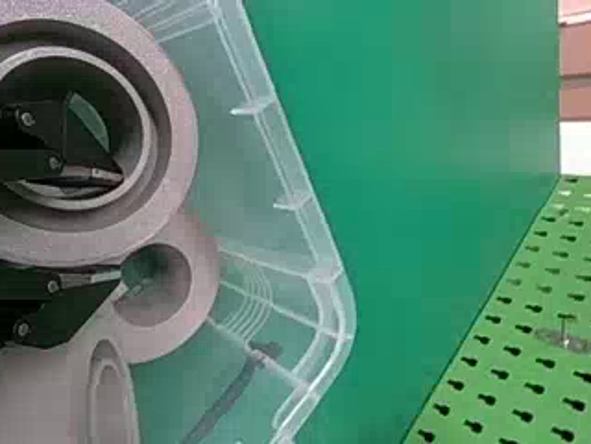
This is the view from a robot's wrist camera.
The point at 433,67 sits 51 centimeters from the camera.
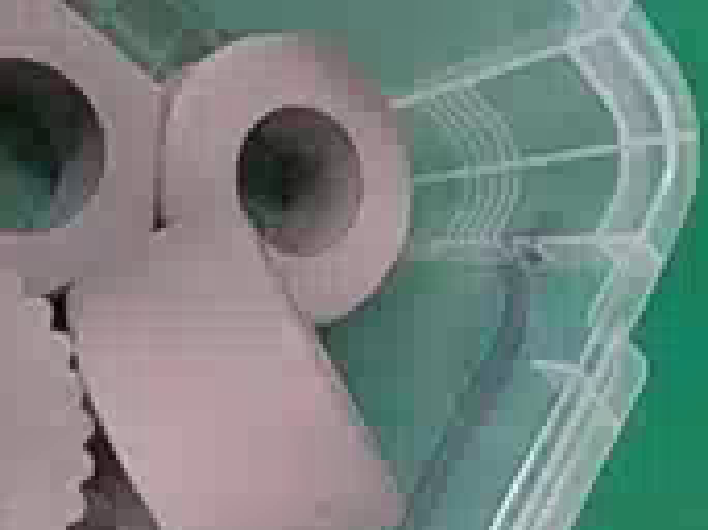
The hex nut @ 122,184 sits 27 centimeters from the camera.
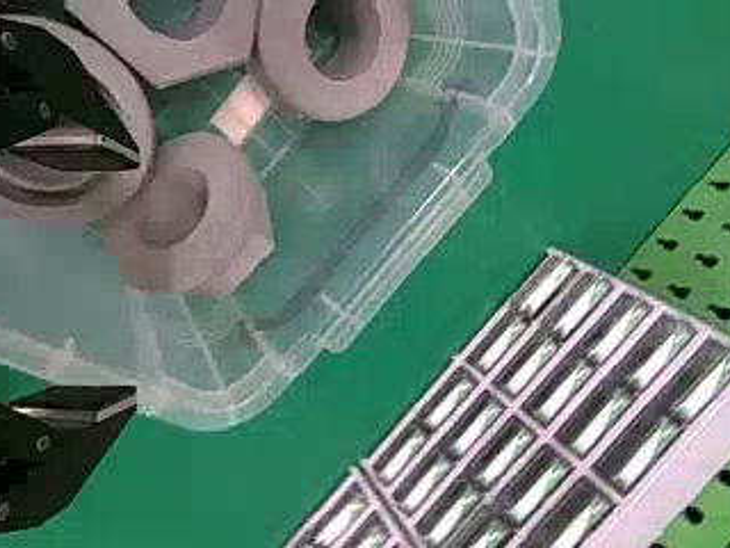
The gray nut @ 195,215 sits 28 centimeters from the camera.
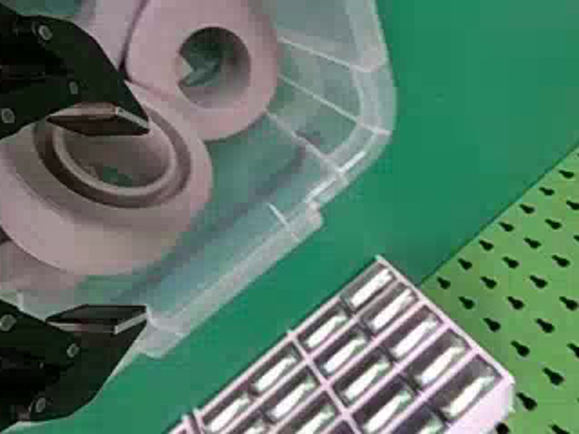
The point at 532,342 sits 53 centimeters from the camera.
